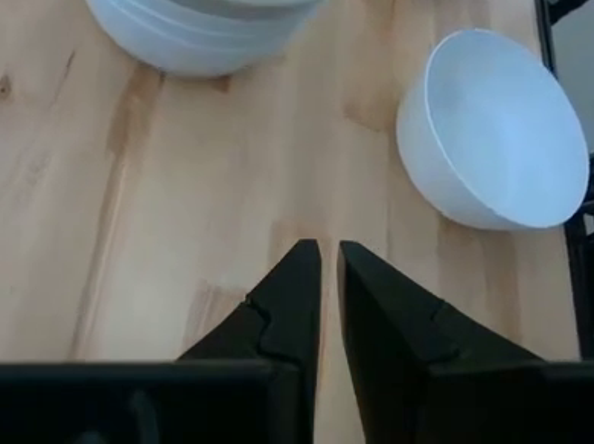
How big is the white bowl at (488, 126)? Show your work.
Physical span: about 15.0 cm
Edges: (425, 71), (570, 216)
Span in pixels = sqrt((570 - 425)^2 + (216 - 71)^2) = 205 px
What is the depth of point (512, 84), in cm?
41.2
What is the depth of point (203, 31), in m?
0.25
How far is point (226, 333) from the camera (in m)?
0.07
